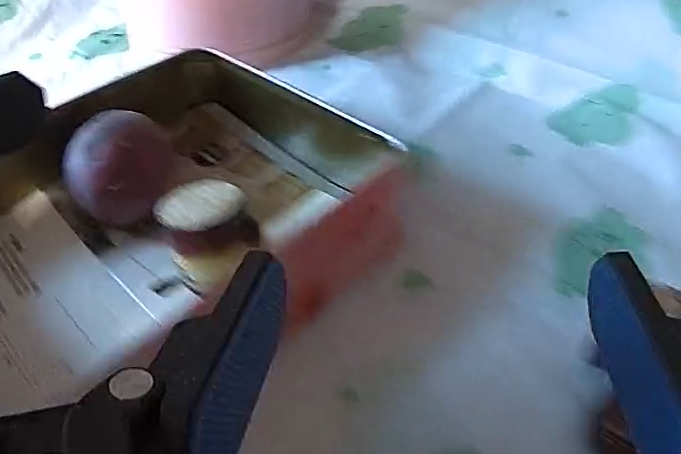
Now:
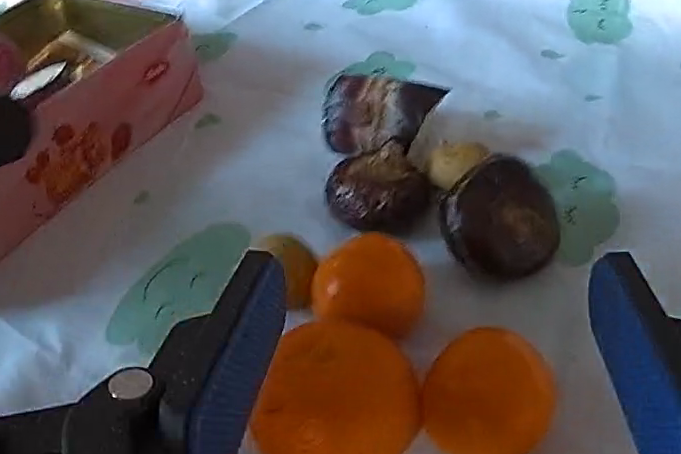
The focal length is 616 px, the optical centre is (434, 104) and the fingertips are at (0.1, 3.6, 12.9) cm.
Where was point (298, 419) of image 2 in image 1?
out of view
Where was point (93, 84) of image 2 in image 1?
[299, 242]
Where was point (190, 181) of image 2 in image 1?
[406, 374]
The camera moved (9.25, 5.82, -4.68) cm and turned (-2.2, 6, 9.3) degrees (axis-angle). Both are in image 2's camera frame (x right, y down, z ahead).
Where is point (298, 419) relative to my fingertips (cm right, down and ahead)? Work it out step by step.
In image 1: out of view, so can't triangulate
Estimated depth ~ 13.1 cm
Right of the camera ~ -3.3 cm
Down from the camera ~ 7.6 cm
Offset = (right, down, depth) - fingertips = (-3.3, 7.6, 13.1) - (0.1, 3.6, 12.9) = (-3.4, 4.0, 0.2) cm
Is that point where the fingertips would close? no
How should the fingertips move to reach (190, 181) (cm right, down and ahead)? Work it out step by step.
In image 1: (406, 374)
Lens distortion: too large to triangulate
Estimated depth ~ 25.6 cm
Right of the camera ~ -10.8 cm
Down from the camera ~ 3.4 cm
Offset = (right, down, depth) - fingertips = (-10.8, 3.4, 25.6) - (0.1, 3.6, 12.9) = (-10.9, -0.2, 12.7) cm
Is that point where the fingertips would close? no
